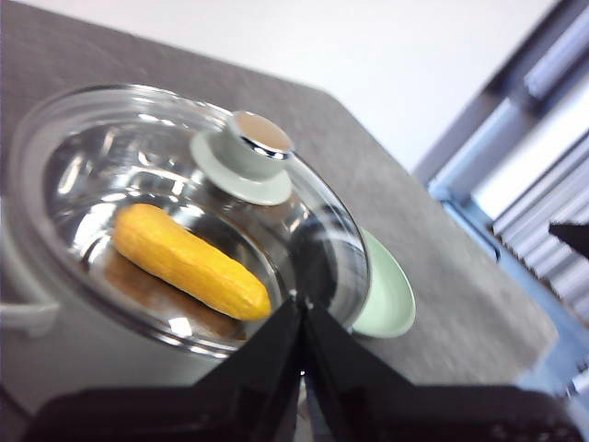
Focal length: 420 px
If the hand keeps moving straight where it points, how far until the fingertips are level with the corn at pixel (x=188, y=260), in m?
approximately 0.165 m

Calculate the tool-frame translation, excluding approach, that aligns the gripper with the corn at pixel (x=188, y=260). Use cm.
8.4 cm left / 6.3 cm down

